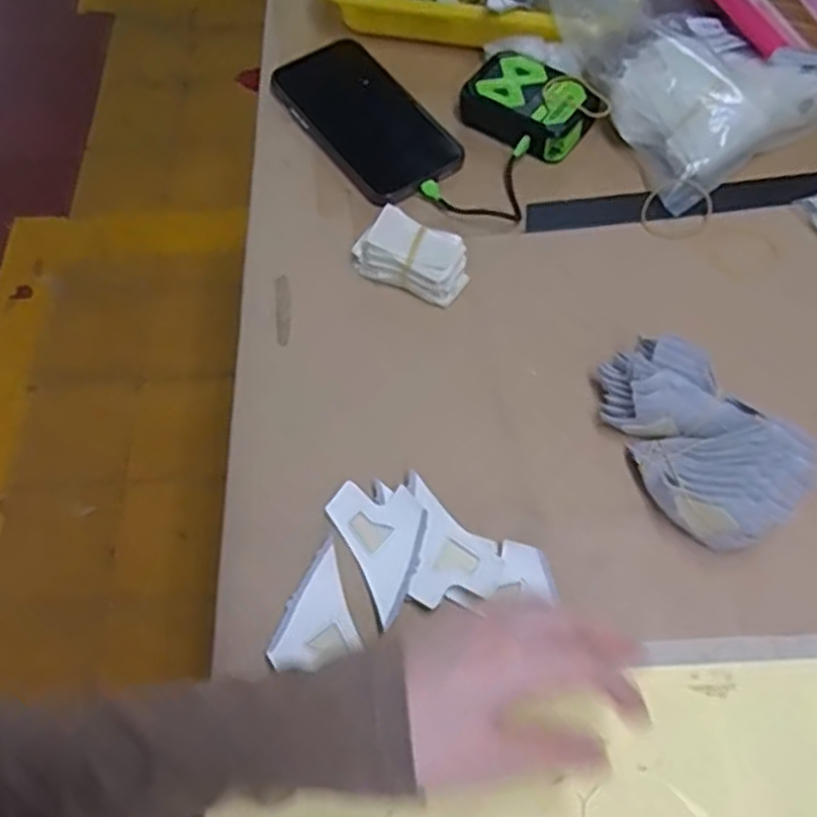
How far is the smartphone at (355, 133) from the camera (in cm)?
58.1
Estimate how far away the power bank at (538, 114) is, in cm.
57.8
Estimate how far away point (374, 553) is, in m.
0.43
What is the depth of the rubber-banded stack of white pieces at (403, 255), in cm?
50.9
